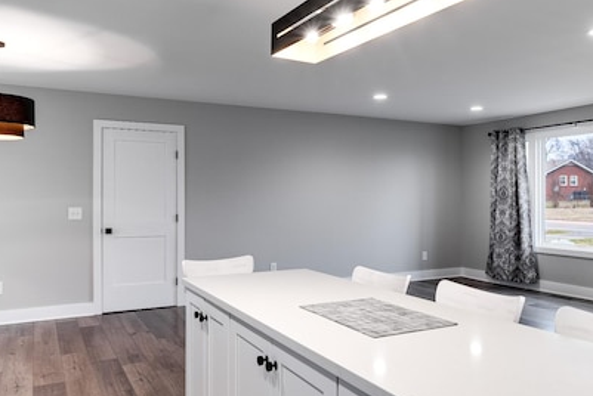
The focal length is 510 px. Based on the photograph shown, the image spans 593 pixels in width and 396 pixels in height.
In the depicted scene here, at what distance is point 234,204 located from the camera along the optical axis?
6.25m

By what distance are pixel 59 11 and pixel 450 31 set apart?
2449 millimetres

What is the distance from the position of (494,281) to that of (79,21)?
20.4 ft

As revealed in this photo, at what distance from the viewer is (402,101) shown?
586 cm

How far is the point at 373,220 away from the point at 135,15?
4.75 metres

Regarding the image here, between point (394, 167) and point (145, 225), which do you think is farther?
point (394, 167)

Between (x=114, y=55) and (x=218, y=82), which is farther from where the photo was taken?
(x=218, y=82)

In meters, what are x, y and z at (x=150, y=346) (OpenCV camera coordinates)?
(-1.25, 1.28, 4.44)

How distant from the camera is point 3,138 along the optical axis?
375 centimetres

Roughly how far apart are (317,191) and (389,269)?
1.65m

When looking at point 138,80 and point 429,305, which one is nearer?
point 429,305

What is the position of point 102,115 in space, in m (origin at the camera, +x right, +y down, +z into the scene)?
(-2.07, -0.88, 5.58)

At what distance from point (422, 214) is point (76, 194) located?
4.72 meters

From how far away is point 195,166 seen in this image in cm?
603

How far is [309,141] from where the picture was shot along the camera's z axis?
6720 millimetres

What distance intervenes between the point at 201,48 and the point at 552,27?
8.03 ft

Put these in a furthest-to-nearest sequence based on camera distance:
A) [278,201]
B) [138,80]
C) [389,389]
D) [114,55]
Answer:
1. [278,201]
2. [138,80]
3. [114,55]
4. [389,389]

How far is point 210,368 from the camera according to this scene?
7.20 feet

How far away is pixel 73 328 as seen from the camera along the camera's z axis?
16.5 feet

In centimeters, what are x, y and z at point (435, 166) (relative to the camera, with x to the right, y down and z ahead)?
(213, -49, 769)

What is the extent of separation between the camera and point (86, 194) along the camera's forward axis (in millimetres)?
5540

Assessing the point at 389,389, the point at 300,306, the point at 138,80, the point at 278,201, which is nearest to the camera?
the point at 389,389

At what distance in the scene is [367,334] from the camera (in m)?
1.58
